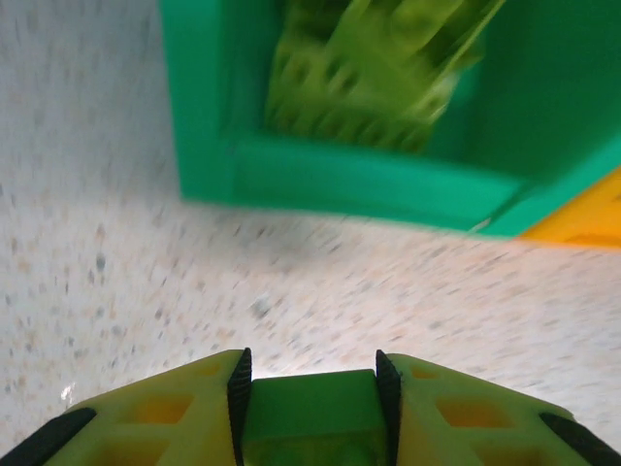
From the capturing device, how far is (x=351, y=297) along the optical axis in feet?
0.541

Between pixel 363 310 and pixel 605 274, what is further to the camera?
pixel 605 274

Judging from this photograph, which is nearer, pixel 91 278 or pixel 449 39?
pixel 449 39

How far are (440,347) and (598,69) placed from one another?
0.125m

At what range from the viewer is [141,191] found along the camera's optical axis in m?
0.142

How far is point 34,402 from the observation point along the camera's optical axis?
146mm

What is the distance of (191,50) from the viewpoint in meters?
0.075

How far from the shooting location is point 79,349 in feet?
0.479

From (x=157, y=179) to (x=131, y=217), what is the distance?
18 mm

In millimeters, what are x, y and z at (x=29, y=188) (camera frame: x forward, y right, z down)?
(134, -101, -16)

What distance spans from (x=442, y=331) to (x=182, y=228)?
125mm

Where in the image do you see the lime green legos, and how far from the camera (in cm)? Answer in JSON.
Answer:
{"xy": [369, 79], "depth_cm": 12.4}

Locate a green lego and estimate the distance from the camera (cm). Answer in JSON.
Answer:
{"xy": [310, 413], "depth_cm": 8.2}

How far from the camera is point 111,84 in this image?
0.440ft

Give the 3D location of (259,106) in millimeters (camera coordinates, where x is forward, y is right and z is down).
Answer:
(136, -18, -45)

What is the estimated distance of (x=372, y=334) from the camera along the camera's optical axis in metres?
0.170

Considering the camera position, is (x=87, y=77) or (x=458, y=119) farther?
(x=458, y=119)

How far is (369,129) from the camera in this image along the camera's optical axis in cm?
13.5

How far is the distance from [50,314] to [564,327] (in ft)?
0.765
